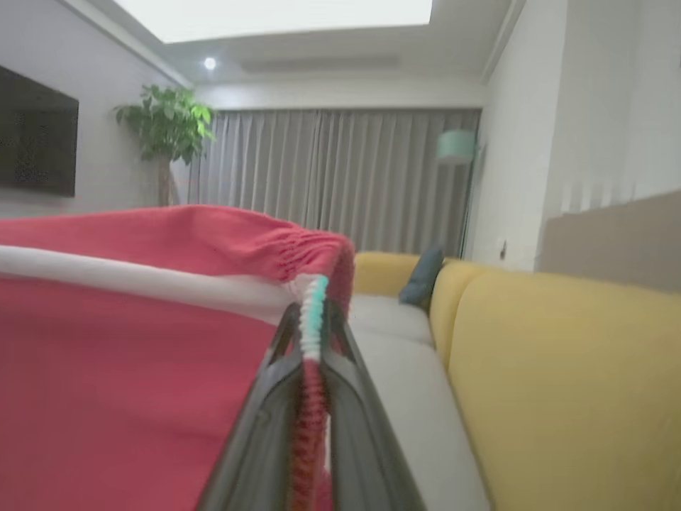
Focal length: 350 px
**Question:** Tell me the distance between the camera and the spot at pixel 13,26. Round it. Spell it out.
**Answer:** One hundred ninety-nine centimetres

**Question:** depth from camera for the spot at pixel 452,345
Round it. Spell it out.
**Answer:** One hundred twenty-nine centimetres

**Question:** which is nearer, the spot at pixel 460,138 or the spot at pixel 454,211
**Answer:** The spot at pixel 460,138

